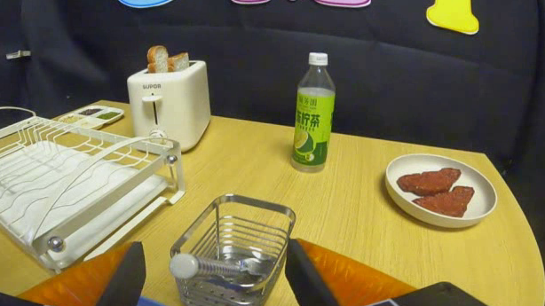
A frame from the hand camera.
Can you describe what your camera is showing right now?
I see a wooden table with a toaster holding bread, a drink bottle, a dish of reddish-brown pieces, a white rack and a metal basket near my gripper, all in front of a dark cloth backdrop.
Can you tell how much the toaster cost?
No, I can't tell the toaster's price from this photo.
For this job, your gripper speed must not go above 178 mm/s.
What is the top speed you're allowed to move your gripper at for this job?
My gripper speed must not go above 178 mm/s.
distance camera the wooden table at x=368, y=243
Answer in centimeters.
32
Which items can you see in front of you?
I can see a toaster with bread, a bottle, a white dish with reddish-brown pieces, a white rack, a small tray and a metal basket.
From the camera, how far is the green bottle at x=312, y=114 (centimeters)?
44
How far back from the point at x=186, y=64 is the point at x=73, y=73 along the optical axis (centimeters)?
22
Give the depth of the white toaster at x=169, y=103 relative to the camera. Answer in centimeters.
46
